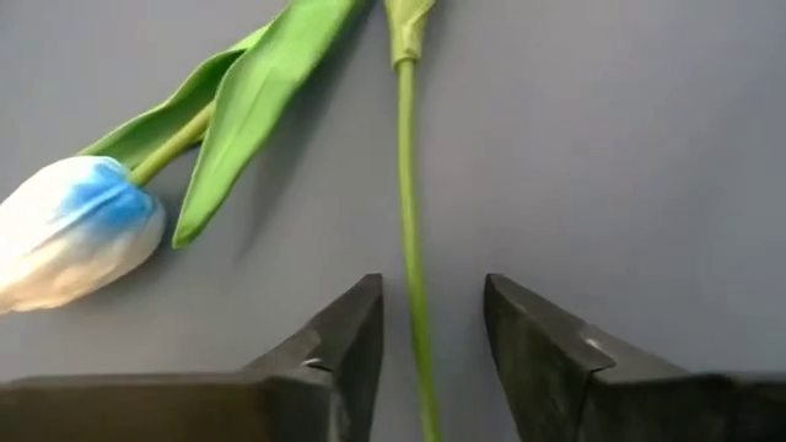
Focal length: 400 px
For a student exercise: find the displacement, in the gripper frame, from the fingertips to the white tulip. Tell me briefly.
To get to the white tulip: 8.7 cm left, 2.1 cm up and 0.9 cm back.
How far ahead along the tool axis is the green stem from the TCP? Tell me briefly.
About 1.2 cm along the axis.
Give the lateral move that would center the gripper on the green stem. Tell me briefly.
For the green stem: 0.6 cm left.
